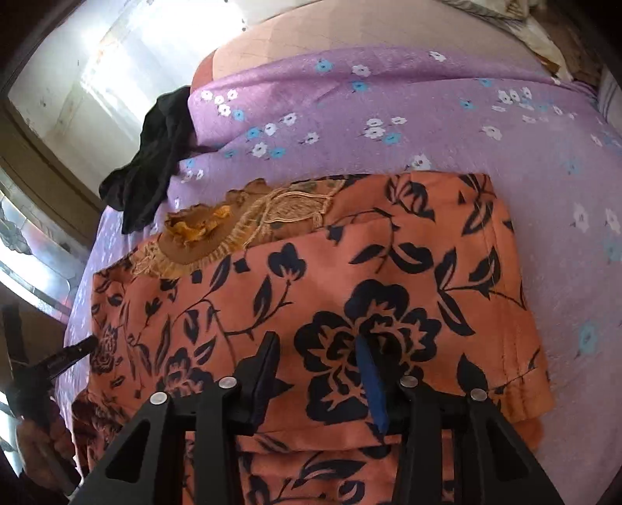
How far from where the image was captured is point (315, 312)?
135mm

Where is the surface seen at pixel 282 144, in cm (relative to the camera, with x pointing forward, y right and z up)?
(27.3, -4.2, 16.5)

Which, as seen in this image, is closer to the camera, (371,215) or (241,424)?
(241,424)

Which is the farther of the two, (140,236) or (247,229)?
(140,236)

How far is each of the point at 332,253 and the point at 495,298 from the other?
98mm

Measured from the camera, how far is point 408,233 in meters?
0.130

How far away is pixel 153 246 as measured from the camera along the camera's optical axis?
9.66 inches

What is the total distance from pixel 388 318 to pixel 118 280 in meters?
0.334

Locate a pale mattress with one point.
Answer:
[350,35]

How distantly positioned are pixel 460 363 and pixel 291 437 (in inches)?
3.60

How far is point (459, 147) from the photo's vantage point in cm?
16.8

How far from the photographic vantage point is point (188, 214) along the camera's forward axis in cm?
23.8

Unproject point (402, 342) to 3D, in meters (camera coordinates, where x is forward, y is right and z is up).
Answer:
(0.111, 0.044, -0.035)

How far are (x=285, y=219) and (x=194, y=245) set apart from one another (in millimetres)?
105

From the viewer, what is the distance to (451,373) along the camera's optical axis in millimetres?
94

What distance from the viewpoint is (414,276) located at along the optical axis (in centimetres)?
12.2

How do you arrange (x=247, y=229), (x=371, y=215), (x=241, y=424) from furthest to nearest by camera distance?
(x=247, y=229) > (x=371, y=215) > (x=241, y=424)

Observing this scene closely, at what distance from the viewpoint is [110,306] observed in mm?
222
